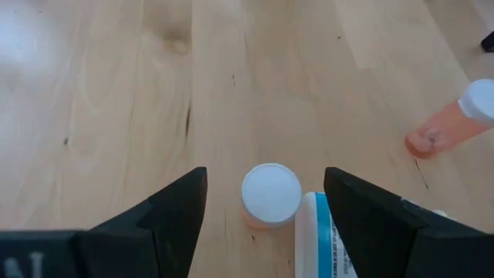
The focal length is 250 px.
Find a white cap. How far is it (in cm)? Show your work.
Pixel: (272, 188)
Edges: (244, 180), (298, 207)
Size in the image = √((298 − 244)² + (207 − 180)²) = 60 px
Real size ≈ 2.5 cm
Distance = focal length × real size ÷ size in the image = 250 × 2.5 ÷ 60 = 10.4 cm
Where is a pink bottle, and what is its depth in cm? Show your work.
Pixel: (464, 120)
Edges: (444, 107), (469, 137)
Size in the image = √((469 − 444)² + (137 − 107)²) = 39 px
Real size ≈ 2.2 cm
Distance = focal length × real size ÷ size in the image = 250 × 2.2 ÷ 39 = 14.1 cm
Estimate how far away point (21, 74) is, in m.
0.20
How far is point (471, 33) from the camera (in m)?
0.24
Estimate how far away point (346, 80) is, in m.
0.21
